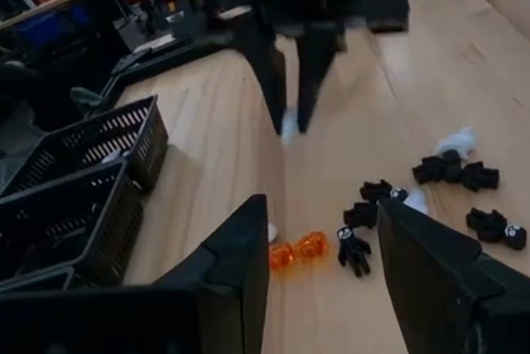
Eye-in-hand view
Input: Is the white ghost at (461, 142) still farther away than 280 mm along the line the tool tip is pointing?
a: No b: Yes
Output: a
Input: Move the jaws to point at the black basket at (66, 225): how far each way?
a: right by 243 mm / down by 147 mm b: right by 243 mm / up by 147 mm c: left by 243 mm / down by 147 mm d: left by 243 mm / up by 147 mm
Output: c
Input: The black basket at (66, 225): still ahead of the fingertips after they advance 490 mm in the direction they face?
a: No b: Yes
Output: a
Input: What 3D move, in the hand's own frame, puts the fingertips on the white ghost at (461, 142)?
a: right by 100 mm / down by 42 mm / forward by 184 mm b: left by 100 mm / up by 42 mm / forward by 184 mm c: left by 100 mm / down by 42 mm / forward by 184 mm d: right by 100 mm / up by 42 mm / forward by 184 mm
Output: a
